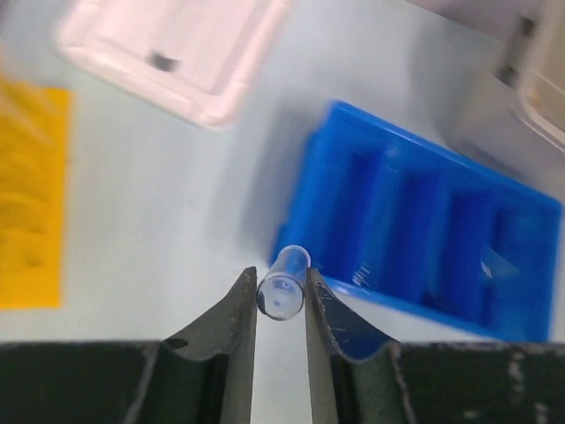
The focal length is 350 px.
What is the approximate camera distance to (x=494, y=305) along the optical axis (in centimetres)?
48.1

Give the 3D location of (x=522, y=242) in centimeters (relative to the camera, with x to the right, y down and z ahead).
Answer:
(33.0, 3.8, 47.7)

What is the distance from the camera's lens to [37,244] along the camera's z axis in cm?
34.1

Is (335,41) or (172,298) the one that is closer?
(172,298)

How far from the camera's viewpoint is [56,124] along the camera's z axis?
362 mm

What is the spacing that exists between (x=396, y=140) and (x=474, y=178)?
12.4cm

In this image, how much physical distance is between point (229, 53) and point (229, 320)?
16.88 inches

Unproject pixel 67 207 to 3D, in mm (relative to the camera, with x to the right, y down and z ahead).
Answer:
(-232, -8, 364)

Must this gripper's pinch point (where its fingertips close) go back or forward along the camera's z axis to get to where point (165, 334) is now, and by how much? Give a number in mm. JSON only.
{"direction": "back", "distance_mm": 116}

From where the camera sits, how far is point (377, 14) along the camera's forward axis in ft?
1.689

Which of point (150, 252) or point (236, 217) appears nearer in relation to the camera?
point (150, 252)

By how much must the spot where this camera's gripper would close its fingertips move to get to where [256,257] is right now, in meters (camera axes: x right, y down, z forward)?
(-0.033, 0.033, 0.263)

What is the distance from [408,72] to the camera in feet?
1.688

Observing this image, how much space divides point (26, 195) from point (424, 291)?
47.5 centimetres

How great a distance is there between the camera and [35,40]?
38.1 cm

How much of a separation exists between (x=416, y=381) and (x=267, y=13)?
0.512 metres

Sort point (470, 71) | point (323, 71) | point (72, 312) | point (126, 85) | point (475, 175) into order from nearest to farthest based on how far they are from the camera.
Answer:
point (72, 312)
point (126, 85)
point (475, 175)
point (323, 71)
point (470, 71)

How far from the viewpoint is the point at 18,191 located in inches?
13.20

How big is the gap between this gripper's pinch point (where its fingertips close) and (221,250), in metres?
0.265

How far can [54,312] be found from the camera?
347mm

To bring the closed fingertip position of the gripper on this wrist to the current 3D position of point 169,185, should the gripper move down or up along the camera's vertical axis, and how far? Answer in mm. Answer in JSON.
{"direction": "up", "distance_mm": 51}

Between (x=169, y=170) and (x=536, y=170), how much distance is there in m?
0.475

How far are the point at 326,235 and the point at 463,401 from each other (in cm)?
41.1

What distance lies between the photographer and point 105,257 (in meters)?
0.368

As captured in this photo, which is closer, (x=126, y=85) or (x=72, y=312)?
(x=72, y=312)

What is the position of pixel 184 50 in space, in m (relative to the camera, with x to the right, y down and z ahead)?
(-0.124, -0.202, 0.422)

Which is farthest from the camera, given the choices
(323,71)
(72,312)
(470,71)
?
(470,71)
